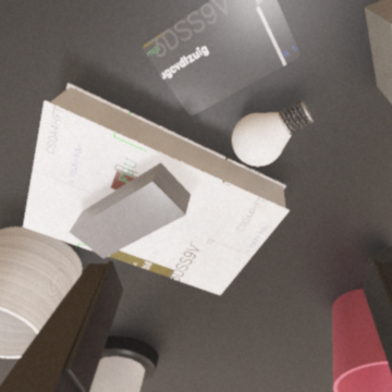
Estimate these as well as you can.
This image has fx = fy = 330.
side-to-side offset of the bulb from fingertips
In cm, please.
right: 1.6
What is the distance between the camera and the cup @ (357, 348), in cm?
29.8
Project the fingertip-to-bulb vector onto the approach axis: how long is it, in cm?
11.0
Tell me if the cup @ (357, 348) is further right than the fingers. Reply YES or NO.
YES
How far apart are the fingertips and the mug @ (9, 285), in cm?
23.9
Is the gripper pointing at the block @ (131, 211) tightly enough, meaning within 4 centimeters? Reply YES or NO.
NO
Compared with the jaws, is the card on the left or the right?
left
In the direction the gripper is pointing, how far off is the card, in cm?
14.2
